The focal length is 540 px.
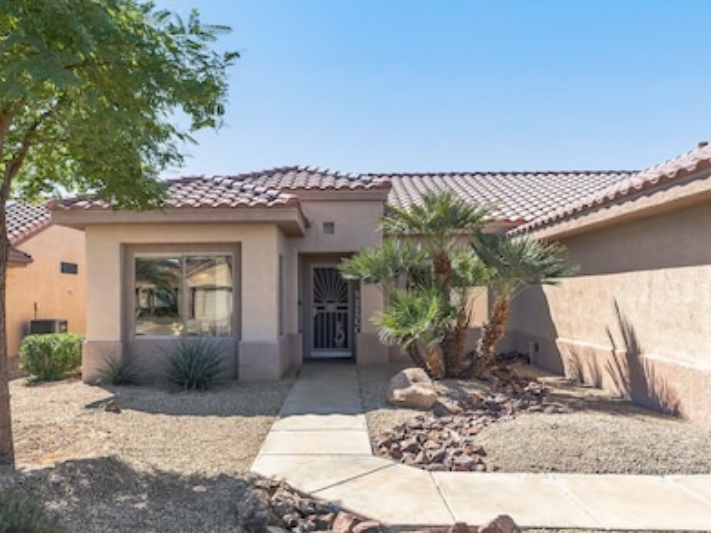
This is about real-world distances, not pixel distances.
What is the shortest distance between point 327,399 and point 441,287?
3.29m

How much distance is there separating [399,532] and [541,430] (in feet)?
11.0

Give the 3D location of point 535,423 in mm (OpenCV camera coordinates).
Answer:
(2549, 2247, 7678)

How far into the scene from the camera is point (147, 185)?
765cm

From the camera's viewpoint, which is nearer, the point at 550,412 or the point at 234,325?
the point at 550,412

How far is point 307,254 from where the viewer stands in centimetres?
1542

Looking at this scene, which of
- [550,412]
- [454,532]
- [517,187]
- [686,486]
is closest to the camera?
[454,532]

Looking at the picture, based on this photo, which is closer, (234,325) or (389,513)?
(389,513)

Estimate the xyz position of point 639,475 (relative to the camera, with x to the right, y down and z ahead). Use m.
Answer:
(3.26, 2.43, 6.26)

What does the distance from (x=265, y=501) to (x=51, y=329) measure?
14519 millimetres

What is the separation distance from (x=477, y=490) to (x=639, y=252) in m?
6.31

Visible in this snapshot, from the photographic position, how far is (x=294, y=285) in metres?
14.6

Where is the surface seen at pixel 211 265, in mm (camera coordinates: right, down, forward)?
(-3352, -2, 12243)

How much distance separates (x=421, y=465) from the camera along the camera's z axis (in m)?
6.52

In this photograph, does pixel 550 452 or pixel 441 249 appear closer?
pixel 550 452

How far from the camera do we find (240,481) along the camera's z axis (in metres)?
5.74

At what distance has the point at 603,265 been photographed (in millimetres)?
11331

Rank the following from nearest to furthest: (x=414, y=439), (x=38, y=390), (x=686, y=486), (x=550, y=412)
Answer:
(x=686, y=486) → (x=414, y=439) → (x=550, y=412) → (x=38, y=390)

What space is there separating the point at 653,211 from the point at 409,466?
5.99m

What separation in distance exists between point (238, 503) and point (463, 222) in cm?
748

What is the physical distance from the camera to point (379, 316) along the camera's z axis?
37.1 ft

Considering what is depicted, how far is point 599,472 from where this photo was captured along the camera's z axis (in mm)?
6333

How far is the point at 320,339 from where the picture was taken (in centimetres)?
1594
